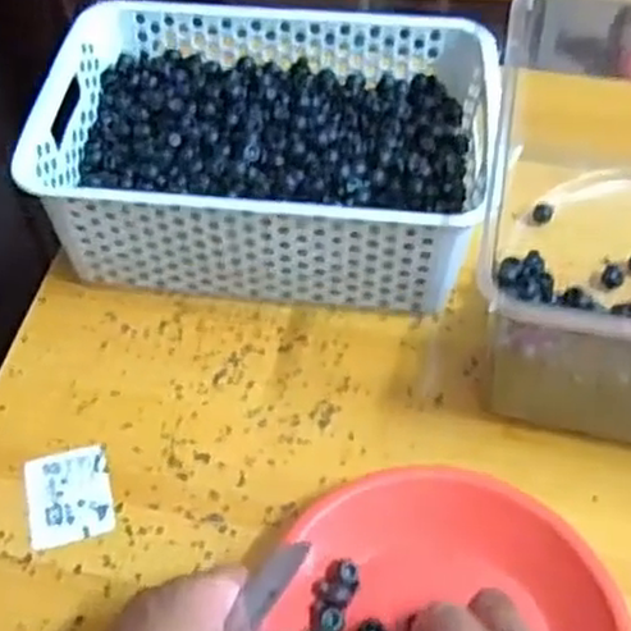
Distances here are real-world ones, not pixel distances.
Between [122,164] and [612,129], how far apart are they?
1.258ft

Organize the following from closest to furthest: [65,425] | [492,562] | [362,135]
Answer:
1. [492,562]
2. [65,425]
3. [362,135]

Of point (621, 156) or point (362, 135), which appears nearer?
point (362, 135)

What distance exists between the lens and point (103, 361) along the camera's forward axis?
595mm

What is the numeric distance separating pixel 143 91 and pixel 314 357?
24.3cm

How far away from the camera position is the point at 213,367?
1.947ft

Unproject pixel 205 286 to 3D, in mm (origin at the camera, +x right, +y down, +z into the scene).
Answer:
(-77, -21, 614)

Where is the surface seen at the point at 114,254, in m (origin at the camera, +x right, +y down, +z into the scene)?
(-0.138, -0.042, 0.596)

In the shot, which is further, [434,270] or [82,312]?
[82,312]

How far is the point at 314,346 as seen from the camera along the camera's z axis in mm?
606

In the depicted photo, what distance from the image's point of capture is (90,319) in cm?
61.9

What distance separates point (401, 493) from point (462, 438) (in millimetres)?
77

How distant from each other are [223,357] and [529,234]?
0.245 meters

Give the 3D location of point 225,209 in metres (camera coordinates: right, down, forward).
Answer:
(-0.056, -0.067, 0.547)

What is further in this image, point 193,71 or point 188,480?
point 193,71

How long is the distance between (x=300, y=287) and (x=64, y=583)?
9.57 inches

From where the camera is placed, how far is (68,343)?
0.603m

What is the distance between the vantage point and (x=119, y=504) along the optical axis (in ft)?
1.752

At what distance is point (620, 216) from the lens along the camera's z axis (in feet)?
2.178

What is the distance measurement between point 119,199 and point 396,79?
24.8 cm

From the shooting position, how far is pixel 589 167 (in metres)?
0.705

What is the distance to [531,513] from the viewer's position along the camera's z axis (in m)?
0.499

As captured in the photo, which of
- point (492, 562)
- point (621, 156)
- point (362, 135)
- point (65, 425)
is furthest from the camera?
point (621, 156)
